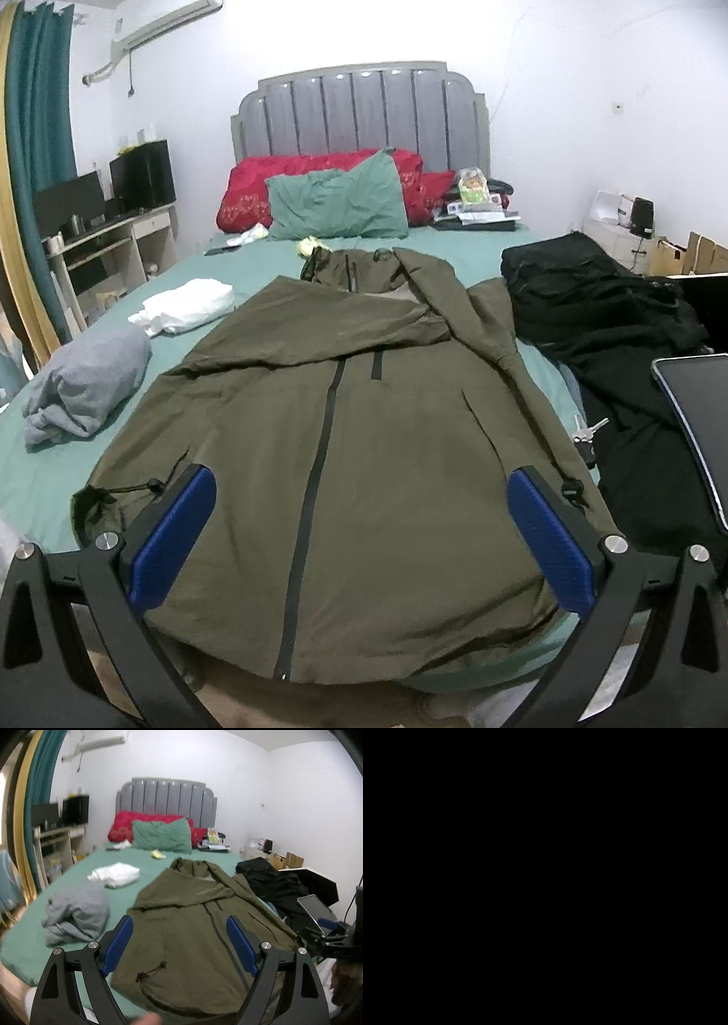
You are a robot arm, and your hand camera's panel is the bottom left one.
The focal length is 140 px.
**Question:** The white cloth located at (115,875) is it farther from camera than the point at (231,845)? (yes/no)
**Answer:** no

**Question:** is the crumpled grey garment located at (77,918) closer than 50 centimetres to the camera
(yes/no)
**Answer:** yes

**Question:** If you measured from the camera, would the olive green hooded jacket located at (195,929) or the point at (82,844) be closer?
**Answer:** the olive green hooded jacket located at (195,929)

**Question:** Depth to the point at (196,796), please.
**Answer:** 180.0 centimetres

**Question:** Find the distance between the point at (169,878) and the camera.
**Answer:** 65.9 centimetres

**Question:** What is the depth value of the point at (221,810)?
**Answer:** 200.2 centimetres

